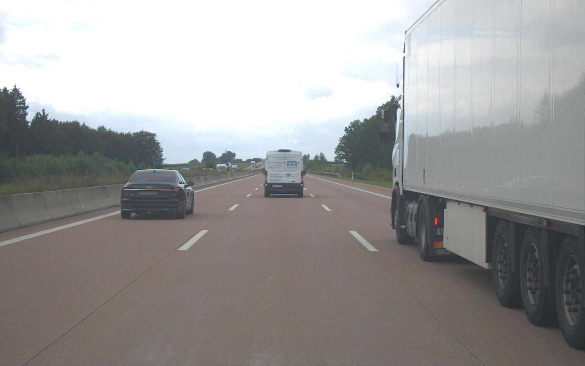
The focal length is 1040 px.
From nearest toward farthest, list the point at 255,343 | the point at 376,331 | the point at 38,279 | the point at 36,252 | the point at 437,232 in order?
1. the point at 255,343
2. the point at 376,331
3. the point at 38,279
4. the point at 437,232
5. the point at 36,252

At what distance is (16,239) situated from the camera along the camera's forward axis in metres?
21.3

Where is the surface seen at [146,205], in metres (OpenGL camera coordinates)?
(-3.82, -0.68, -27.64)

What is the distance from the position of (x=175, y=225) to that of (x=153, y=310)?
15.4 metres

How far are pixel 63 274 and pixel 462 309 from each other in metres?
6.04

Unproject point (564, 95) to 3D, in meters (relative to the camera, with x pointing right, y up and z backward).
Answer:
(2.31, 0.70, -8.82)

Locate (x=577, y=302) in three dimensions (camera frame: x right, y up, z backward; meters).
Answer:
(2.46, -1.04, -8.94)

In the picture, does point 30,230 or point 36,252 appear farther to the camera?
point 30,230

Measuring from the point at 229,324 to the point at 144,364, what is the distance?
84.8 inches

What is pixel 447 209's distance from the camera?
52.1ft

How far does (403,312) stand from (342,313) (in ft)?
2.13

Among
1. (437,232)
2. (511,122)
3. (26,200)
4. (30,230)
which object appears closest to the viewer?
(511,122)

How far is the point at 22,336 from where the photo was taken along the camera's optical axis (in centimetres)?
936

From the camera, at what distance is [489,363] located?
8.29 metres

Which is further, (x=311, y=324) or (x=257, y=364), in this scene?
(x=311, y=324)

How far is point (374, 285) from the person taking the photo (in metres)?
13.5

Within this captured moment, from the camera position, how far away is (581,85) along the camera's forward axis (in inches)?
327

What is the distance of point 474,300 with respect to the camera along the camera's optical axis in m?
12.1

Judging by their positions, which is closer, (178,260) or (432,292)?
(432,292)

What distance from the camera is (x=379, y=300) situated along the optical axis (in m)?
12.1

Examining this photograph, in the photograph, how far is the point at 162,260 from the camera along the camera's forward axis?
17024mm

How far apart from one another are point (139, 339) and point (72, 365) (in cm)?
122

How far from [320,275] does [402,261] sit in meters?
2.51
